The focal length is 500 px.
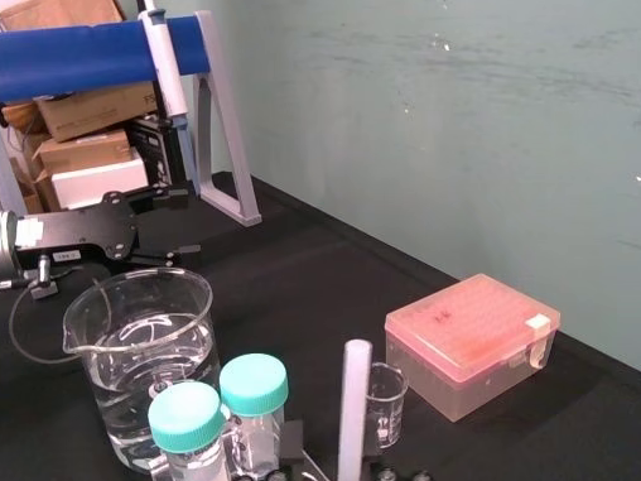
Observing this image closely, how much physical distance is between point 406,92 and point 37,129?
66.80 inches

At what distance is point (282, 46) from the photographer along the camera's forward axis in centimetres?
118.5

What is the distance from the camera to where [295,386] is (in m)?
0.42

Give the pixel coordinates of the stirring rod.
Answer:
(352, 428)

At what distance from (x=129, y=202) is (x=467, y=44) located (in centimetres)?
58.1

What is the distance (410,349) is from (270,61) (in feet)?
3.37

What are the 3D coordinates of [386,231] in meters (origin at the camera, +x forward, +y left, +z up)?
(1.083, -0.142, 0.018)

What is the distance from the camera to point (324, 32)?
1046 millimetres

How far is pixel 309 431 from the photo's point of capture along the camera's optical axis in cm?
37.2

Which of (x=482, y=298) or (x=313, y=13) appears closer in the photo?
(x=482, y=298)

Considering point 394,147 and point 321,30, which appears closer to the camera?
point 394,147

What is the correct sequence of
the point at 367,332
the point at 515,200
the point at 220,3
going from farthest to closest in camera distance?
the point at 220,3 > the point at 515,200 > the point at 367,332

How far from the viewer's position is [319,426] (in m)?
0.38

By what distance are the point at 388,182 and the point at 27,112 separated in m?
1.61

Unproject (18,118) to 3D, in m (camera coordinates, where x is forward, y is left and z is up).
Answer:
(1.921, 1.195, 0.485)

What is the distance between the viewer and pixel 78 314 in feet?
1.05

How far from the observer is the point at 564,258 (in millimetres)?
758

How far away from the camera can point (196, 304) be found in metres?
0.35
